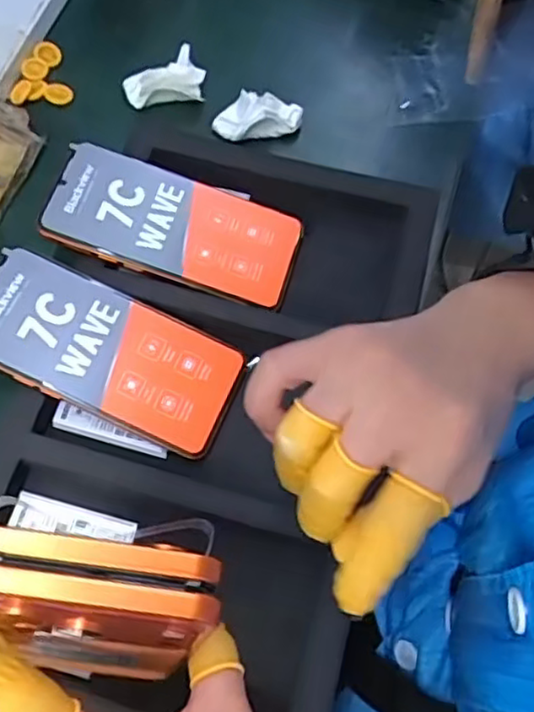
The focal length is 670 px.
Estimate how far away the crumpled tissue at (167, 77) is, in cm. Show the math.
Edges: (134, 108), (201, 68)
True span ≈ 5.8 cm
Span in the image = √((201 - 134)² + (108 - 68)²) = 78 px
Distance = focal length × true span / span in the image = 670 × 5.8 / 78 = 49.8 cm
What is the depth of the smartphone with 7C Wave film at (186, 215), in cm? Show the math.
Edges: (55, 186), (289, 269)
True span ≈ 16.0 cm
Span in the image = √((289 - 55)² + (269 - 186)²) = 248 px
Distance = focal length × true span / span in the image = 670 × 16.0 / 248 = 43.2 cm
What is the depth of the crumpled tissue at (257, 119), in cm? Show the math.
Edges: (214, 118), (300, 126)
True span ≈ 6.3 cm
Span in the image = √((300 - 214)² + (126 - 118)²) = 86 px
Distance = focal length × true span / span in the image = 670 × 6.3 / 86 = 49.1 cm
